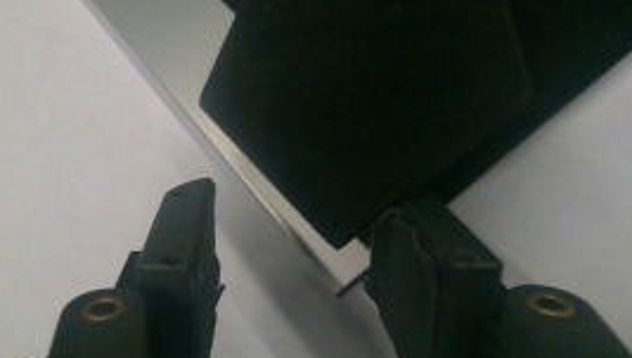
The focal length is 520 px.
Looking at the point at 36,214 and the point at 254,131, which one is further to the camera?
the point at 36,214

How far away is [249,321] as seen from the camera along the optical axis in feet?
0.388

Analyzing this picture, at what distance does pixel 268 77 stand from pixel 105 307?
5.5 centimetres

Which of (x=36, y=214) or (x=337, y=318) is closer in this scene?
(x=337, y=318)

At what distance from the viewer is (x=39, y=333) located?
4.86 inches

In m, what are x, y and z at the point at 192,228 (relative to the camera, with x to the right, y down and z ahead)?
(-0.019, 0.008, 0.079)

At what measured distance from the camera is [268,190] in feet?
0.408

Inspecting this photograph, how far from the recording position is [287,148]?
10.6cm

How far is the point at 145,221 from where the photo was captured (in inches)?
5.17

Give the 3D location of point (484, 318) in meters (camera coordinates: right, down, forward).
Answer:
(0.023, 0.019, 0.073)

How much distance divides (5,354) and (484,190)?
0.125 m

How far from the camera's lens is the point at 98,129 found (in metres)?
0.145

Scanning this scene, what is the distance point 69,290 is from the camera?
4.99 inches

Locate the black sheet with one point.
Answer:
(365, 53)

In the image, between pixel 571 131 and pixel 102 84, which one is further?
pixel 102 84

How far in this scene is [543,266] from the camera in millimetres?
115

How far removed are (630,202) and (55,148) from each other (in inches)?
5.77
